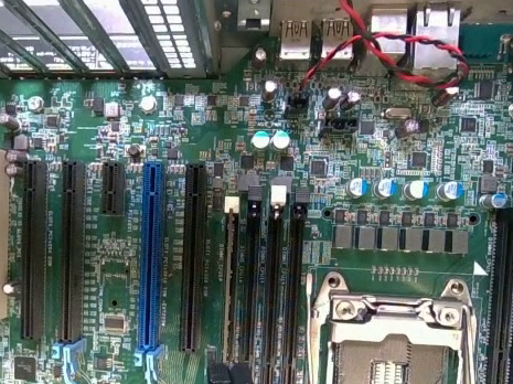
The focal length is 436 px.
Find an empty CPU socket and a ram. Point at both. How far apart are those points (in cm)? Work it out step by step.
Empty CPU socket: at (393, 373), depth ≈ 20.4 cm
Ram: at (229, 279), depth ≈ 20.8 cm
Gap across the image ≈ 8.9 cm
Depth gap = 20.8 - 20.4 = 0.4 cm
Distance = √(gap across the image² + depth gap²) = √(8.9² + 0.4²) = 8.9 cm
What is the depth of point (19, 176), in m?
0.220
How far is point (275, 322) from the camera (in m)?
0.208
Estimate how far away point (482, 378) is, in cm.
20.1
